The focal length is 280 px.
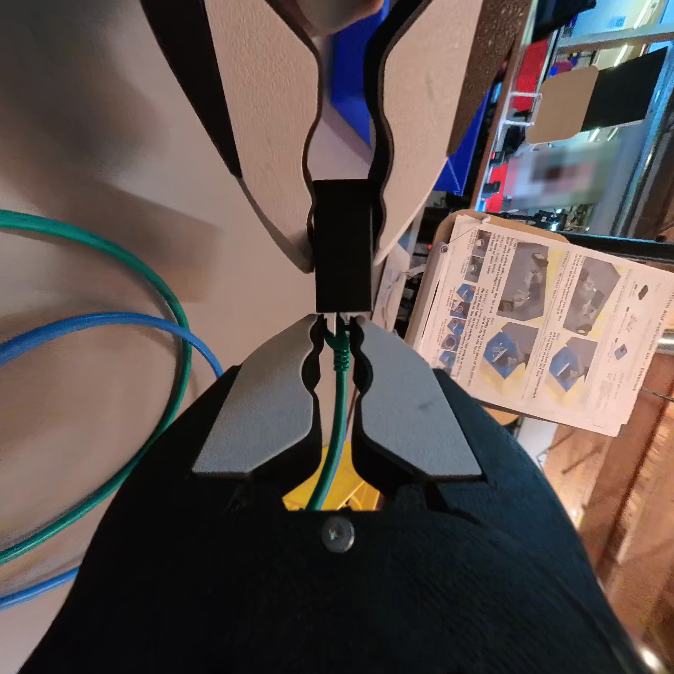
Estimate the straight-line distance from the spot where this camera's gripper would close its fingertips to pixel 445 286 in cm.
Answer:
37.3

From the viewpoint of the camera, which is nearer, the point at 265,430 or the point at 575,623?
the point at 575,623

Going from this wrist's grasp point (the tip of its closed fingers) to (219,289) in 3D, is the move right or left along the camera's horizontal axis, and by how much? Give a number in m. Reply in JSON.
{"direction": "left", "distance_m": 0.093}

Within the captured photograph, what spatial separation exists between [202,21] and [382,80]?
48mm

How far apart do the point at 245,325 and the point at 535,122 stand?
2080mm

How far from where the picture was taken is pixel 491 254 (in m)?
0.461

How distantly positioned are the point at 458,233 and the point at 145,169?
42.4cm

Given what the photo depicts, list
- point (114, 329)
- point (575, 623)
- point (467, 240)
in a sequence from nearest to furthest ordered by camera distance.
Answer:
1. point (575, 623)
2. point (114, 329)
3. point (467, 240)

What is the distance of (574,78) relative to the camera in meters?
1.430

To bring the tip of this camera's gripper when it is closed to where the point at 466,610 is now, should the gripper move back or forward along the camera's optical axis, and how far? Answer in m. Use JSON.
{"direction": "back", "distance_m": 0.103}

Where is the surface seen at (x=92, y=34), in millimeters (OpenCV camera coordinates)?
(-110, -135, 126)

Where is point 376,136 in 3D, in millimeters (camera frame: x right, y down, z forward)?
(15, -74, 105)

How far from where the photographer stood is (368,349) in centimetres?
10.4

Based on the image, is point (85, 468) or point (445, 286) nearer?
point (85, 468)

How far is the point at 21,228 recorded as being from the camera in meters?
0.117

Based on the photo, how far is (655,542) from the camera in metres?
3.203

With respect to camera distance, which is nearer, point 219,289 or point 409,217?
point 409,217

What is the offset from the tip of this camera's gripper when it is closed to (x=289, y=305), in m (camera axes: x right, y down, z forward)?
(-0.053, -0.026, 0.165)

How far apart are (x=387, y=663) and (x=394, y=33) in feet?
0.427

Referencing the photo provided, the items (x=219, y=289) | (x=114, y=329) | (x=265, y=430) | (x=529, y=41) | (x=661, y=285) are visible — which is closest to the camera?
(x=265, y=430)

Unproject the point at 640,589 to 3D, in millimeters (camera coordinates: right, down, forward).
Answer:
(3486, 2901, 3248)

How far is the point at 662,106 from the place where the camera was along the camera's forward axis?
15.979ft

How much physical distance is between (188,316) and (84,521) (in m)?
0.145

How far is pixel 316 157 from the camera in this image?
0.924 ft

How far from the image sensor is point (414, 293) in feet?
6.558

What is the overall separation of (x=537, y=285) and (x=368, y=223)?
0.483 meters

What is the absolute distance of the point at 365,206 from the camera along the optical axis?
4.33 inches
